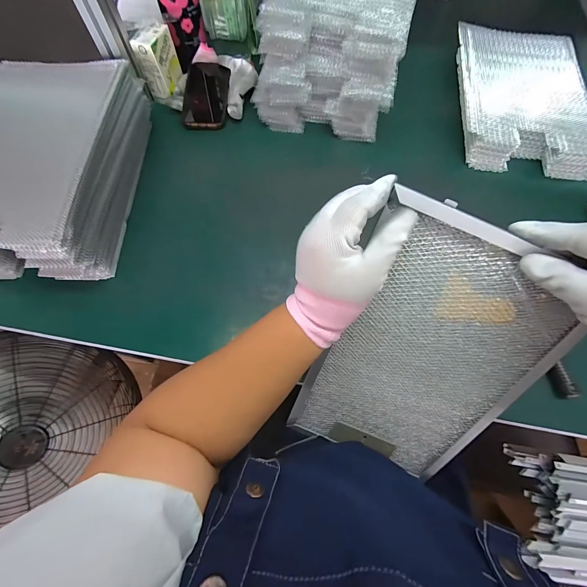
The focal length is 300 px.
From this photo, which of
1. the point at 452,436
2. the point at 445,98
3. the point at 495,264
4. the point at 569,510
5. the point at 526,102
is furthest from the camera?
the point at 445,98

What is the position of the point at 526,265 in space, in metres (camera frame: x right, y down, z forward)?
(0.183, -0.022, 0.236)

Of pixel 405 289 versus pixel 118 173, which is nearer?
pixel 405 289

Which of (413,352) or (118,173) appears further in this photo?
(118,173)

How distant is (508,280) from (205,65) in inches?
27.41

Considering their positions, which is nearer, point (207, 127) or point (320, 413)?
point (320, 413)

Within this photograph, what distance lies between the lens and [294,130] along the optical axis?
1.873 feet

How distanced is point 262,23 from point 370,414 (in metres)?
0.572

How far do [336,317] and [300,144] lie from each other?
17.12 inches

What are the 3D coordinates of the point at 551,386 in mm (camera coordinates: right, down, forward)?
(336, 121, 391)

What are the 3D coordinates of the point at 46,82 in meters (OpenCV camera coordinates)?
(-0.451, -0.385, 0.549)

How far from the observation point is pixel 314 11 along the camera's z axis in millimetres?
431

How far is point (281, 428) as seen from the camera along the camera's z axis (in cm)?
42.8

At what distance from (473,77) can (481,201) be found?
0.245m

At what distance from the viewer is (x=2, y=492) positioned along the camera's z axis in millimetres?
562

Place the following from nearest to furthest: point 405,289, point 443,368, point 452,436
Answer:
point 405,289
point 443,368
point 452,436

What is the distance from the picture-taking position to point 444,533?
8.24 inches

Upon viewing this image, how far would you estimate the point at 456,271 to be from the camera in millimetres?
263

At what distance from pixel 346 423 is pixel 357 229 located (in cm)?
28.5

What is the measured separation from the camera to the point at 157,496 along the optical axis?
18.0 centimetres

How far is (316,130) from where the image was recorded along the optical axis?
1.885ft

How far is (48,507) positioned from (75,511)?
0.056 ft

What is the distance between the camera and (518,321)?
0.273 m
